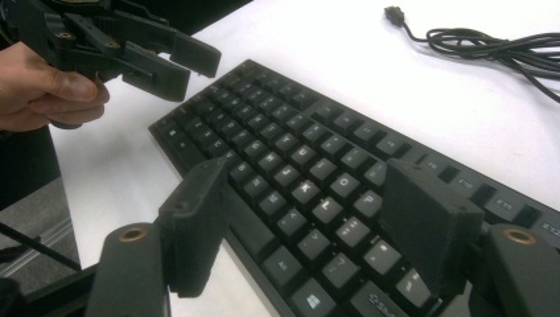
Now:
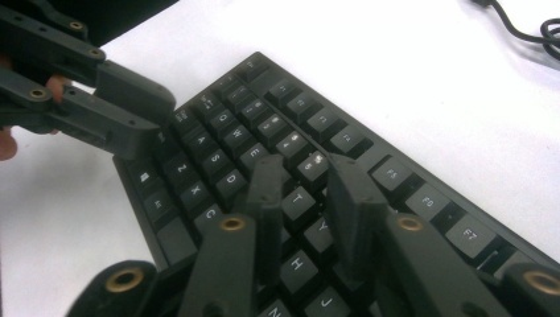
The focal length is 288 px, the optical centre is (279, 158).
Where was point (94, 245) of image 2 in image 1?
[136, 181]
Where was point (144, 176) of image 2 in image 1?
[172, 132]
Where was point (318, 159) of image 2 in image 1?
[285, 108]
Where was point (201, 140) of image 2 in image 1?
[210, 109]
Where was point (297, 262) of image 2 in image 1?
[270, 157]
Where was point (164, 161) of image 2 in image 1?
[185, 123]
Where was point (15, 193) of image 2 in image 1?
[74, 161]
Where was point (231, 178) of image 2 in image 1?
[231, 125]
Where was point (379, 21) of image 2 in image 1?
[332, 39]
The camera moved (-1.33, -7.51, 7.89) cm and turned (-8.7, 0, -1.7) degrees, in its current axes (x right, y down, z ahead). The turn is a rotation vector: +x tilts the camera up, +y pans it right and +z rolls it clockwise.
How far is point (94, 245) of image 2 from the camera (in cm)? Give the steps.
Match in image 1: (136, 181)
Lens distortion: small
Corrected for the turn = (136, 181) rotated by (8.7, 0, 1.7) degrees = (136, 133)
Disparity in y = 133 - 245 = -112 px
Pixels from centre = 133 - 158 = -25 px
Depth = (focal length * move down - pixels from centre * move ahead) / disparity = (288 * (-7.51) - (-25) * 7.89) / (-112) = (-2162.88 - (-197.25)) / (-112) = -1965.63 / (-112) = 17.6 cm
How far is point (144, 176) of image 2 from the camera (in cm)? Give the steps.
Match in image 1: (172, 132)
Lens distortion: small
Corrected for the turn = (172, 132) rotated by (8.7, 0, 1.7) degrees = (171, 84)
Disparity in y = 84 - 176 = -92 px
Pixels from centre = 84 - 158 = -74 px
Depth = (focal length * move down - pixels from centre * move ahead) / disparity = (288 * (-7.51) - (-74) * 7.89) / (-92) = (-2162.88 - (-583.86)) / (-92) = -1579.02 / (-92) = 17.2 cm
